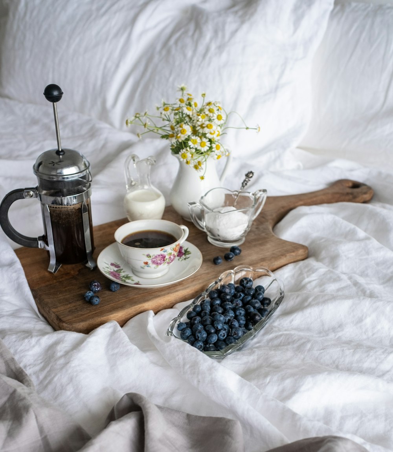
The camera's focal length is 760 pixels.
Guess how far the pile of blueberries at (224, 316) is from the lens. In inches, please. Depth: 39.1 in.
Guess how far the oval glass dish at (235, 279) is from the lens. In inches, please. Depth: 43.1 in.
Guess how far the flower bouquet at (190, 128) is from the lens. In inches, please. Depth: 45.4 in.
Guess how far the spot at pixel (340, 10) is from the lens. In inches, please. Depth: 58.8 in.
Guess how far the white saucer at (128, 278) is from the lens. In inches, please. Depth: 42.4 in.
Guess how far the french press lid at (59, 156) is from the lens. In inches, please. Depth: 41.1 in.
